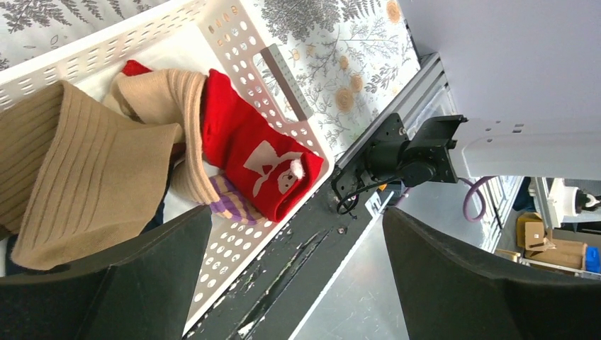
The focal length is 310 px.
Q: how far forward along the approach axis is the white basket seen at [199, 35] relative to the finger tips
Reply in plain English.
A: About 23.7 cm.
Q: For the white basket seen at [199, 35], what's the left/right correction for the gripper? Reply in plain English.
A: Probably 10.7 cm to the left.
Q: Along the gripper's forward direction, how far do the fingertips have left to the red sock seen at [272, 166]? Reply in plain English.
A: About 13.1 cm along the axis.
Q: L/R offset to the red sock seen at [272, 166] from the tips? Reply in plain English.
A: Just about 2.9 cm to the left.
